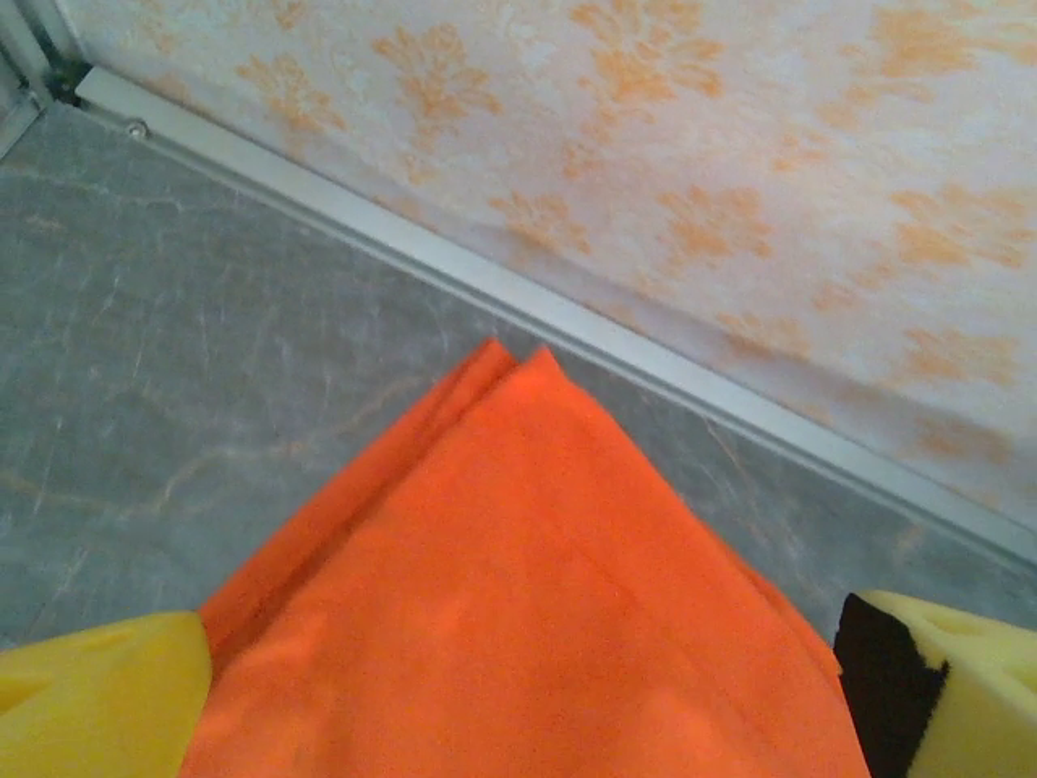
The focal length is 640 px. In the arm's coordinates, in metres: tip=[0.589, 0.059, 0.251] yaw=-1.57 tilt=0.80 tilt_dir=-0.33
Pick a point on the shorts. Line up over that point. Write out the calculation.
Shorts: pixel (519, 600)
Going straight down, the gripper lands at: (376, 597)
Error right in the image: about 0.070 m
Error up in the image: about -0.002 m
Image right, in the arm's axes = (cos(yaw), sin(yaw)) = (cos(-1.57), sin(-1.57)) = (0.001, -1.000)
Image up, in the arm's axes = (-sin(yaw), cos(yaw)) = (1.000, 0.001)
Move = error right * image right + error up * image up = 0.070 * (0.001, -1.000) + (-0.002) * (1.000, 0.001) = (-0.002, -0.070) m
Goal = tip + move = (0.589, 0.059) + (-0.002, -0.070) = (0.587, -0.011) m
Distance to move = sqrt((-0.002)^2 + (-0.070)^2) = 0.070 m
Lined up already (within 0.02 m)? 0.070 >= 0.02, so no
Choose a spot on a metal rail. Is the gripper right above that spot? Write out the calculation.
Metal rail: pixel (681, 365)
Going straight down, the gripper lands at: (376, 597)
Error right in the image: about 0.178 m
Error up in the image: about 0.133 m
Image right, in the arm's axes = (cos(yaw), sin(yaw)) = (cos(-1.57), sin(-1.57)) = (0.001, -1.000)
Image up, in the arm's axes = (-sin(yaw), cos(yaw)) = (1.000, 0.001)
Move = error right * image right + error up * image up = 0.178 * (0.001, -1.000) + 0.133 * (1.000, 0.001) = (0.133, -0.178) m
Goal = tip + move = (0.589, 0.059) + (0.133, -0.178) = (0.722, -0.119) m
Distance to move = sqrt(0.133^2 + (-0.178)^2) = 0.222 m
Lined up (within 0.02 m)? 0.222 >= 0.02, so no
